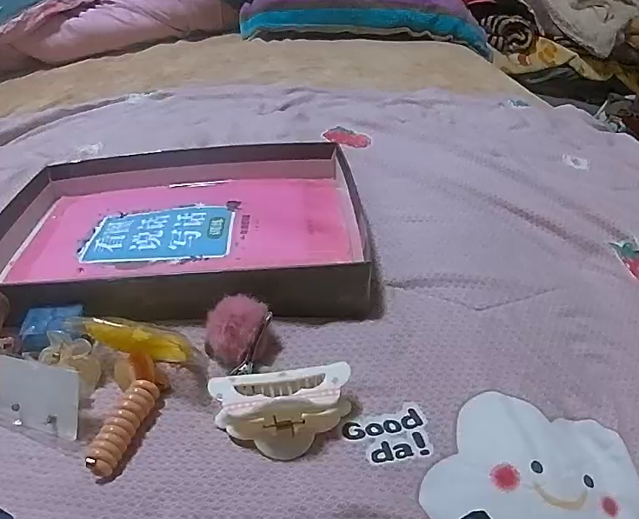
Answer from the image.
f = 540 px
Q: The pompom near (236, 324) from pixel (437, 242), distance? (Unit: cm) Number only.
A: 19.1
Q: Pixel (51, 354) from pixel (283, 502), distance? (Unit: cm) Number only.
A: 16.2
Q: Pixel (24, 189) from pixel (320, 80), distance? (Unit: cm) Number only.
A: 58.0
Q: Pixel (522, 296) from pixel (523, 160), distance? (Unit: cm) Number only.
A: 27.1
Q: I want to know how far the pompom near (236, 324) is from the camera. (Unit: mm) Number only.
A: 302
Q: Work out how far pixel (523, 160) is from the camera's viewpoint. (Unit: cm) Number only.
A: 58.1
